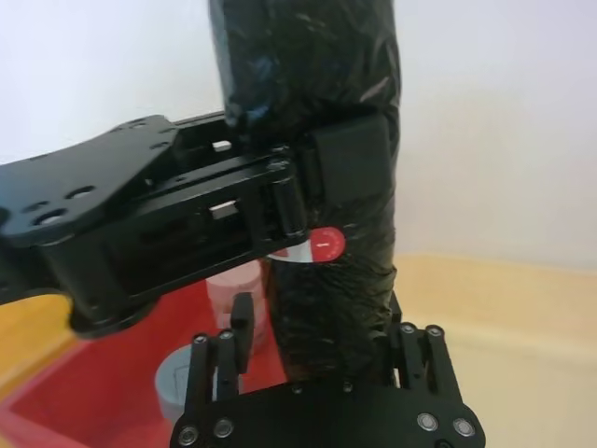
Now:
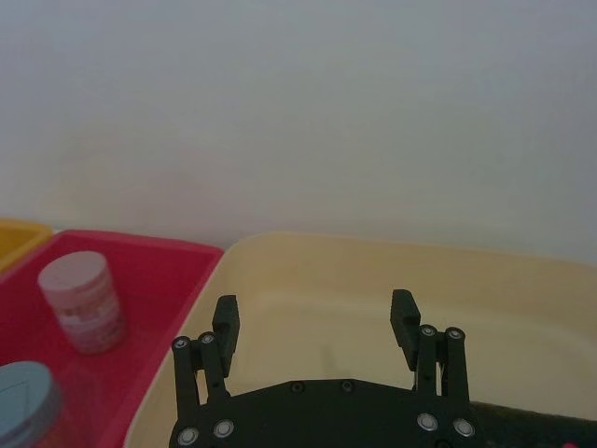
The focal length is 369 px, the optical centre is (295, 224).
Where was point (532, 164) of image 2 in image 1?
out of view
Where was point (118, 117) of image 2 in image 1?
hidden
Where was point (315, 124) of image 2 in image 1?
[465, 145]
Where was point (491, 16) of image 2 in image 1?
out of view
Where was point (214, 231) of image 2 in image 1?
hidden
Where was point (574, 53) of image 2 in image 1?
out of view
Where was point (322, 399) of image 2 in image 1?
on the gripper
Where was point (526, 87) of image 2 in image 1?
out of view
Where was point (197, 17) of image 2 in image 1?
hidden
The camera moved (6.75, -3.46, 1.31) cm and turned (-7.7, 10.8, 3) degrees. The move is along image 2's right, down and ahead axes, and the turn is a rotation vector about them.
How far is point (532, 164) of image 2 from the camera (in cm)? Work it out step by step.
Match in image 1: out of view, so can't triangulate
Depth ≈ 30.6 cm
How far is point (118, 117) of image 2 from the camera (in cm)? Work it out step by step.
Match in image 1: hidden, so can't triangulate
Depth ≈ 37.3 cm
